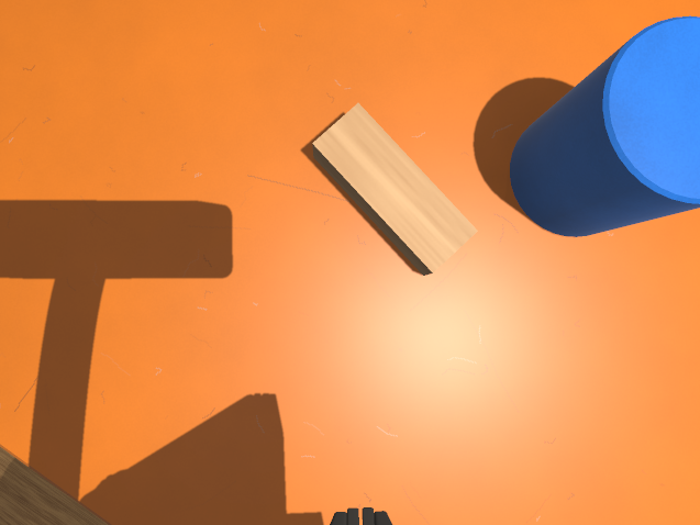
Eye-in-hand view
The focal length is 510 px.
measured depth of the cylinder at pixel [620, 138]: 152 mm.
the surface at [536, 378] z-depth: 227 mm.
the block at pixel [392, 190] depth value: 209 mm.
the surface at [536, 237] z distance from camera: 232 mm.
